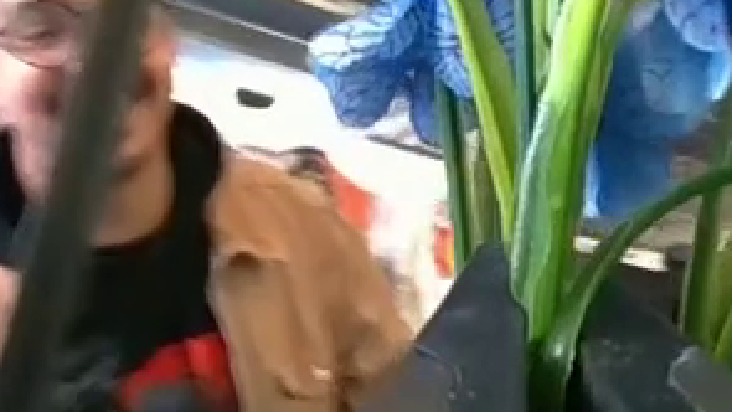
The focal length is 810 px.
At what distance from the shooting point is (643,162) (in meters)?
0.11

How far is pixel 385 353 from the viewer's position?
0.76 metres

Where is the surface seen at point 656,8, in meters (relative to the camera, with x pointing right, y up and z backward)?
(0.038, 0.026, -0.102)

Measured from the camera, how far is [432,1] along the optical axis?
12.0 cm

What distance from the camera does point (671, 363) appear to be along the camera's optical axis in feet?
0.23

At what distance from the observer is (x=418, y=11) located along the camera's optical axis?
0.12 m

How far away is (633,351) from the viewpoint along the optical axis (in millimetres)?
73

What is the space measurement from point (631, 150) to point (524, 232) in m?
0.02

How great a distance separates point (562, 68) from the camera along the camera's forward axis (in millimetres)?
95

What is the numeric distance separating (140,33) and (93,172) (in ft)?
0.17

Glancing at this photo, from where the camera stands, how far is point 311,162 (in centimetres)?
209.1

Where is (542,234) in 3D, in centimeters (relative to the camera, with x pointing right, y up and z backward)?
(2.1, -0.3, -9.6)

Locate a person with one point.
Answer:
(88, 276)
